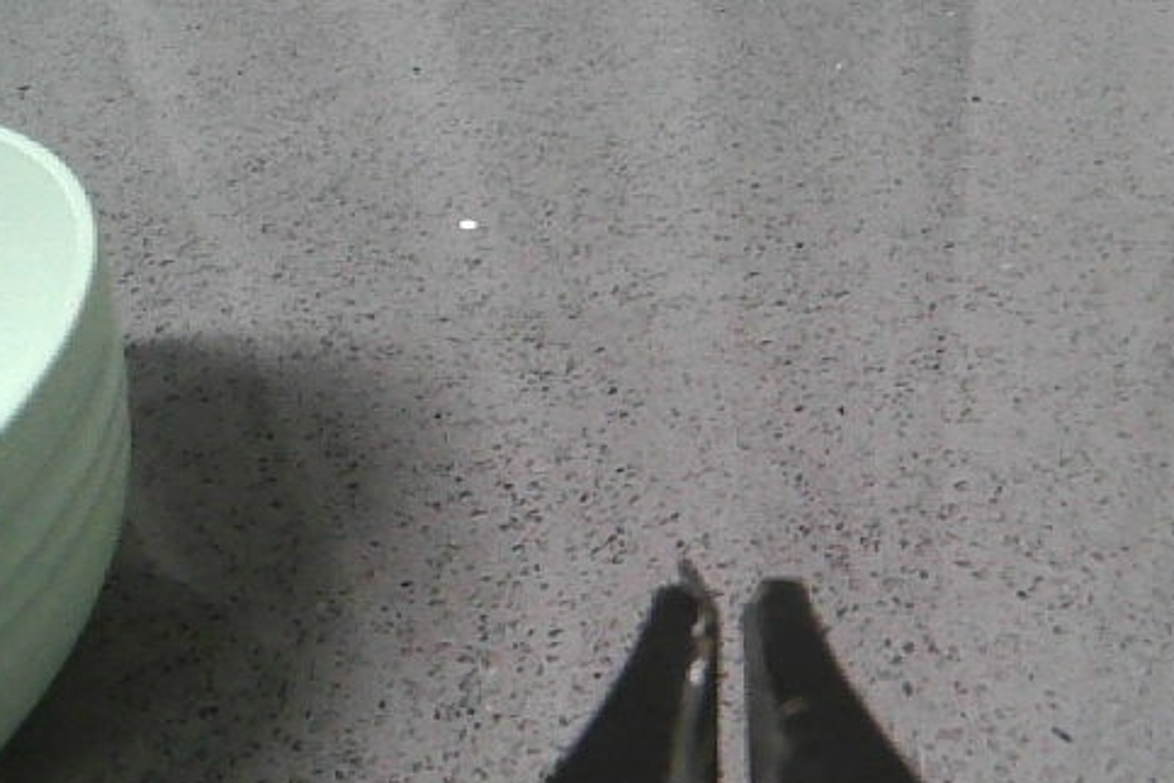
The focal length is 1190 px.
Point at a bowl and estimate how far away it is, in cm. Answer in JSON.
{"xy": [42, 453], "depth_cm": 20.1}
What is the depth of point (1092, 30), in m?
0.47
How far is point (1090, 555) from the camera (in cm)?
27.0
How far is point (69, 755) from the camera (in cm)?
24.9
